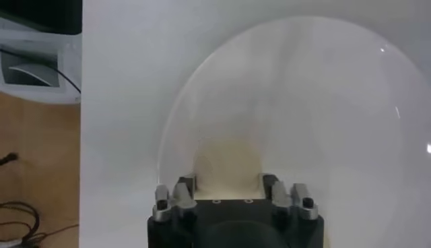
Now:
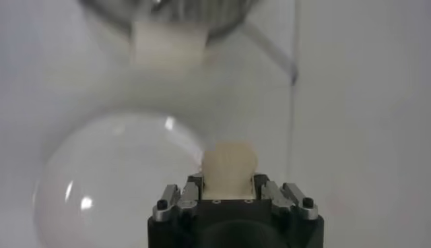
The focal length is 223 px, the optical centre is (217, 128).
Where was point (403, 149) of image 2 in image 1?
out of view
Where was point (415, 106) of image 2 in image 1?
out of view
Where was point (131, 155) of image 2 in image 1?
[292, 111]
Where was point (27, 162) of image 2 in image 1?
[142, 118]
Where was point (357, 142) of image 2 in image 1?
out of view
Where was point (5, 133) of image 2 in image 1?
[113, 74]
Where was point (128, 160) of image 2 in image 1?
[288, 120]
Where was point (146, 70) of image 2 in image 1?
out of view
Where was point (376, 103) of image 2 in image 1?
out of view
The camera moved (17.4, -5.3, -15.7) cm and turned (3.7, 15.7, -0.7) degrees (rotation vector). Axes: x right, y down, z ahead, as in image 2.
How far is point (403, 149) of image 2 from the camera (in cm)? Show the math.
Same point in image 1: out of view, so can't triangulate
Estimated depth ~ 68.4 cm
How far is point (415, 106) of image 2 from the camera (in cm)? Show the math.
Same point in image 1: out of view, so can't triangulate
Estimated depth ~ 70.4 cm
